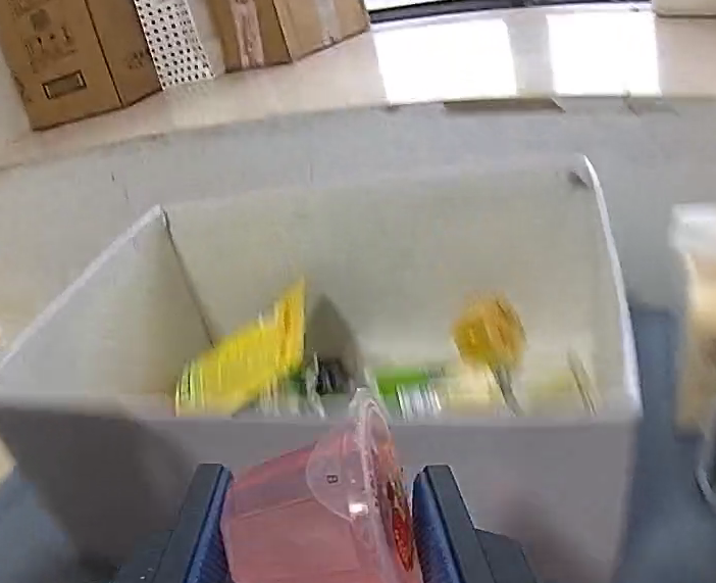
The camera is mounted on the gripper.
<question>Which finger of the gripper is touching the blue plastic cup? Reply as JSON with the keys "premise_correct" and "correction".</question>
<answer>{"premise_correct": false, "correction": "The plastic cup at the gripper is pink, not blue, and it sits between both fingers."}</answer>
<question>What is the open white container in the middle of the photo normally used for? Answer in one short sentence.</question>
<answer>It is normally used for holding or storing items.</answer>
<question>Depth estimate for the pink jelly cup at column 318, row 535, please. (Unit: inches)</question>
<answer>4.1 inches</answer>
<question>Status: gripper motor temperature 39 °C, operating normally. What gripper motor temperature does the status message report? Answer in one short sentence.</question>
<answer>The reported gripper motor temperature is 39 °C.</answer>
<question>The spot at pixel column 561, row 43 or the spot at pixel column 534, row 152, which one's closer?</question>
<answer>The spot at pixel column 534, row 152</answer>
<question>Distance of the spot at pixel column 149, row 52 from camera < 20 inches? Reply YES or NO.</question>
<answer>NO</answer>
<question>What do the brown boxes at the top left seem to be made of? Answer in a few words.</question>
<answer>Brown cardboard</answer>
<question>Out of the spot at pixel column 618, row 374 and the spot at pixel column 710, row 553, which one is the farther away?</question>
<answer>The spot at pixel column 710, row 553</answer>
